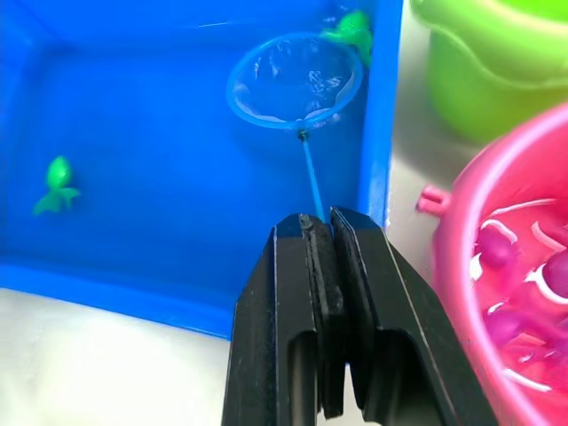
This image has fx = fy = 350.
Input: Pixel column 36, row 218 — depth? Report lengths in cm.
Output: Looks like 22.1 cm.
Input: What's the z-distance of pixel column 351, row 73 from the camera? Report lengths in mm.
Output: I'd say 179 mm.
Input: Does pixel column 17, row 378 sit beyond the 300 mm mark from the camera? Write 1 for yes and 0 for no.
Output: 0
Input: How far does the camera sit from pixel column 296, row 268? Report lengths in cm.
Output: I'd say 6.5 cm.
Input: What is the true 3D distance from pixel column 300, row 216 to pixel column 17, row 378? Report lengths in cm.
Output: Approximately 24.0 cm.
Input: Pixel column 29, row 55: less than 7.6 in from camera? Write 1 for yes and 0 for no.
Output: 0
